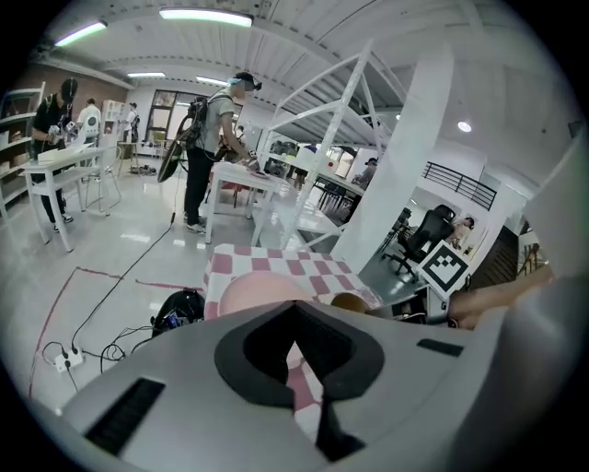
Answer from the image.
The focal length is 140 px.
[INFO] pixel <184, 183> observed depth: 232 centimetres
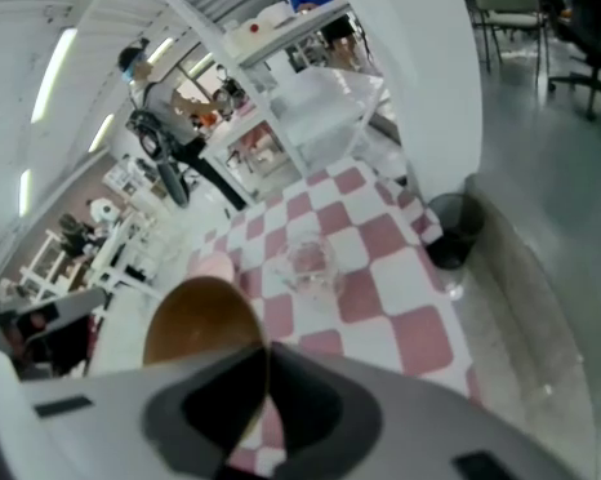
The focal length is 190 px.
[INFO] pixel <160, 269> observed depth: 228 centimetres
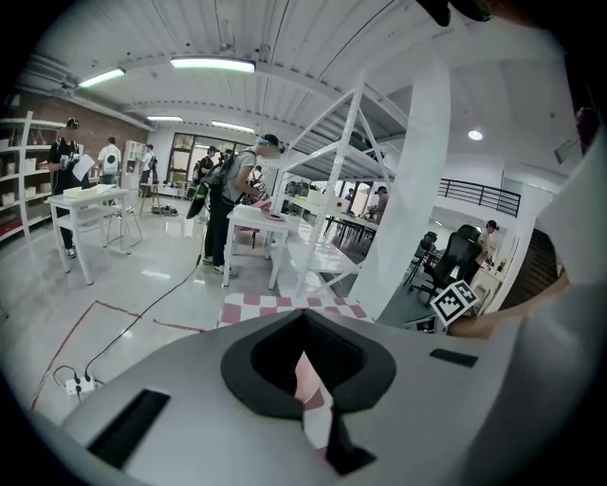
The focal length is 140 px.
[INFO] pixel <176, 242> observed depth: 178 centimetres
